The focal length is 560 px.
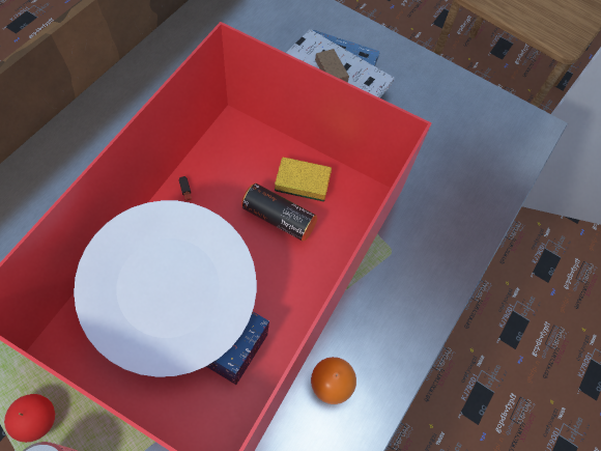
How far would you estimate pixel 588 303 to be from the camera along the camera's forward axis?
1795 mm

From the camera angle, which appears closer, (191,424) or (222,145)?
(191,424)

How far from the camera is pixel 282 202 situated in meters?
0.99

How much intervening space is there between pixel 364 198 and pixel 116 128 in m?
0.51

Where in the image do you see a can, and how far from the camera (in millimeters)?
(279, 212), 985 millimeters

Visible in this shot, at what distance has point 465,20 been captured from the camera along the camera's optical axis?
2.33m

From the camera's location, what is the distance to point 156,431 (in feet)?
2.82

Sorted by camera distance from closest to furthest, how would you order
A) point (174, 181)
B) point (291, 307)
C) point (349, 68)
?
point (291, 307), point (174, 181), point (349, 68)

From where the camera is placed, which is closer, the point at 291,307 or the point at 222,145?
the point at 291,307

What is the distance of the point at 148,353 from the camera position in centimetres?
82.7

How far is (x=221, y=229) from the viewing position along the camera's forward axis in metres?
0.89

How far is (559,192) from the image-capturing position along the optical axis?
1.82 metres

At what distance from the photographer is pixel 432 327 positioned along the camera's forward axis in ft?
3.16

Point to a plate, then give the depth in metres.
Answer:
(165, 288), 0.864 metres

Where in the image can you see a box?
(332,64)

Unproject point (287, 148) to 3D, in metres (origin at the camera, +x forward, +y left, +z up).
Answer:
(1.106, 0.026, 0.152)

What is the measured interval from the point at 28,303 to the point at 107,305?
0.385 ft

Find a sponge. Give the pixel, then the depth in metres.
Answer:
[303, 178], 1.044 metres

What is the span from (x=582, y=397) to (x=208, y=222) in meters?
1.35

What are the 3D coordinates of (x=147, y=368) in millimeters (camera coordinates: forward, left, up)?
(812, 222, -208)

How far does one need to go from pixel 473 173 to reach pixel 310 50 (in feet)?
1.40
